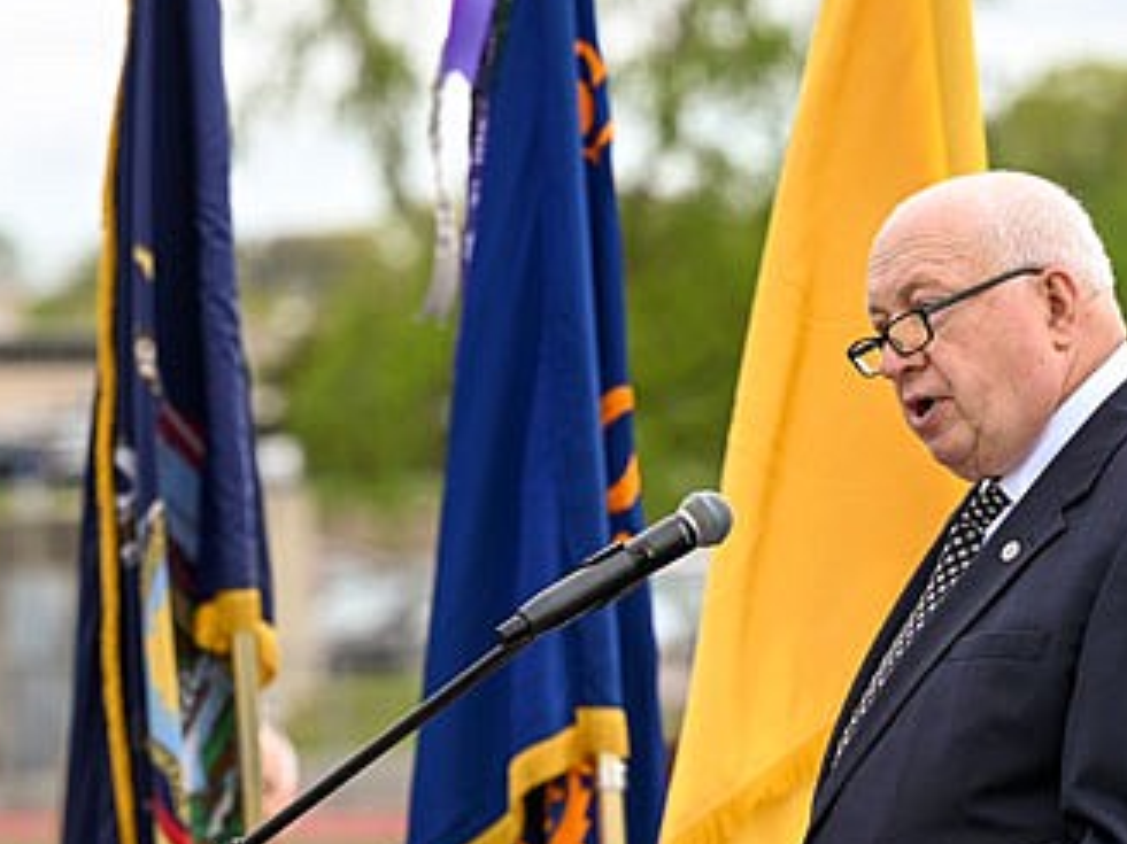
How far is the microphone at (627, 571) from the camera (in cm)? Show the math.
Opposite edges: (496, 632), (732, 506)
Actual span across the view ≈ 27.7 cm
Span in the image = √((732 - 496)² + (632 - 506)²) = 268 px
Focal length ≈ 7140 px
Distance = focal length × actual span / span in the image = 7140 × 27.7 / 268 = 738.0 cm
